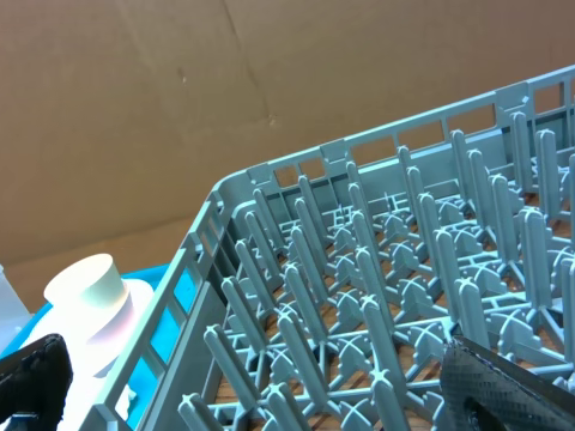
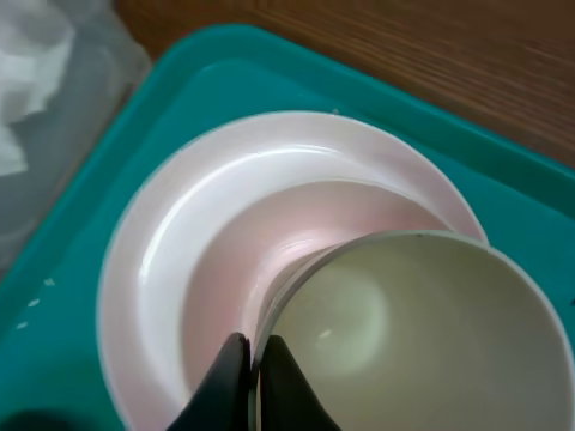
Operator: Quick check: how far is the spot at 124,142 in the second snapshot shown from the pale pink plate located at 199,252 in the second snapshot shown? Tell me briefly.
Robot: Estimated: 85 millimeters.
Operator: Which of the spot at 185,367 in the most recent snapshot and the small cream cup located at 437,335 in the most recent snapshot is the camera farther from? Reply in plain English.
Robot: Looks like the spot at 185,367 in the most recent snapshot.
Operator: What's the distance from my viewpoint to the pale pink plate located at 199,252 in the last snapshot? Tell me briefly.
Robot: 208 millimeters or so.
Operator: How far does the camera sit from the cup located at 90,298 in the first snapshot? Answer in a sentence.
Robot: It's 374 millimeters away.
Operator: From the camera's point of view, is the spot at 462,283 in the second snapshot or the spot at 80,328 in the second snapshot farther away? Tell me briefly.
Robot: The spot at 80,328 in the second snapshot, by depth.
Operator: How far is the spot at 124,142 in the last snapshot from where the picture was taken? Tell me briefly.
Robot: Roughly 228 millimeters.
